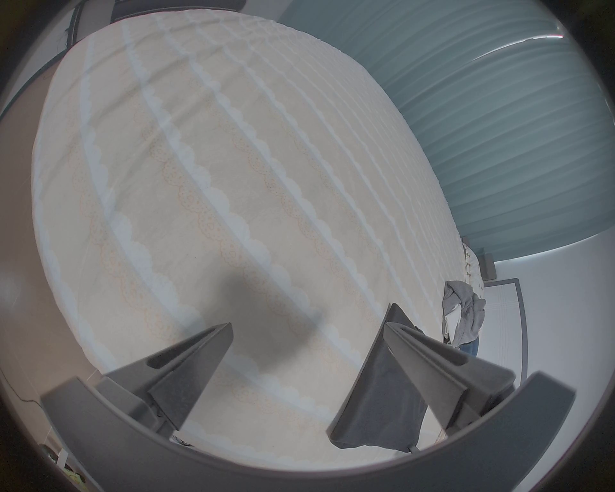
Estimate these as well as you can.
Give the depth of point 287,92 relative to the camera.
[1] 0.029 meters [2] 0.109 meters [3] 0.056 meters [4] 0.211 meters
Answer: 4
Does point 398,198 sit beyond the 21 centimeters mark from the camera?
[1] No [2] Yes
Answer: 2
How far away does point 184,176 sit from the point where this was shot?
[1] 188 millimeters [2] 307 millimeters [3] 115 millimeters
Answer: 3
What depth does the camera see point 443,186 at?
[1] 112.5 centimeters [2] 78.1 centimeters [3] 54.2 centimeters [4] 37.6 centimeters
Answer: 1
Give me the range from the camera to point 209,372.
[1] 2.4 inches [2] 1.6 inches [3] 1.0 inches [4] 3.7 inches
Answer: 1
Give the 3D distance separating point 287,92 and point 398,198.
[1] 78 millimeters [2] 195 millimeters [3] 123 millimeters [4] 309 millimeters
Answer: 4
